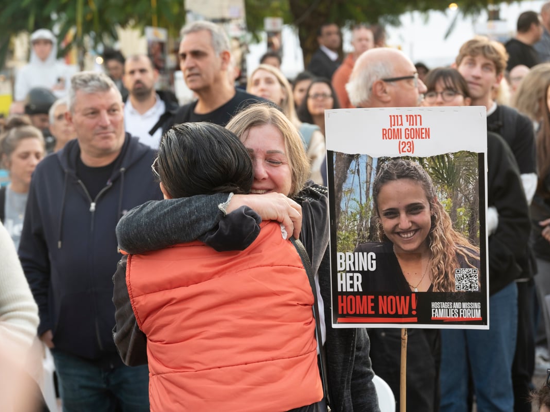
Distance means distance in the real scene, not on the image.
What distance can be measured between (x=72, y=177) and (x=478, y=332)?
2.59m

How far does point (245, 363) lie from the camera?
214 centimetres

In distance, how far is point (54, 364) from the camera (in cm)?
439

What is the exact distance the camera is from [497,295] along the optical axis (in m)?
4.81

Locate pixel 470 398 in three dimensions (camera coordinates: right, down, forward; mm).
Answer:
(1274, 1257, 5149)

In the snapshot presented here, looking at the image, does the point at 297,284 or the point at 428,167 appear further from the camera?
the point at 428,167

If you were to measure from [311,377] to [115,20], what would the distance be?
35.1 ft

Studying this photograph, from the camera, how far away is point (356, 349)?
9.12 ft

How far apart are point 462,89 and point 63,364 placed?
9.84ft

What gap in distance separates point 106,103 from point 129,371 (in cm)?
149

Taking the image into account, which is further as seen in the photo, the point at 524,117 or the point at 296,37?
the point at 296,37

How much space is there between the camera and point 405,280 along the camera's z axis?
8.84 ft

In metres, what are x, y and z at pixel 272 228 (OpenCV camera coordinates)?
(-0.01, 0.07, 2.30)

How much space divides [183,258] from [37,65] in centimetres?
1014

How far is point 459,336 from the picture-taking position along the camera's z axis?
494 centimetres

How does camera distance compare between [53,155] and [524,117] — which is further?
[524,117]

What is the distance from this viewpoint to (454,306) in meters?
2.67

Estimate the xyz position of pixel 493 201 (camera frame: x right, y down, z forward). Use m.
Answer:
(1.32, -0.03, 4.77)

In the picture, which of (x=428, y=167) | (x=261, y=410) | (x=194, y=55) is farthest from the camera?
(x=194, y=55)

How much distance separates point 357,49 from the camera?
990cm

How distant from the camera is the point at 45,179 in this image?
4325 mm

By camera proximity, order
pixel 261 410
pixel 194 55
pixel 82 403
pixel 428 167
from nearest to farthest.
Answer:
pixel 261 410 < pixel 428 167 < pixel 82 403 < pixel 194 55

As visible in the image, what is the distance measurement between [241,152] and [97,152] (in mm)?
2168
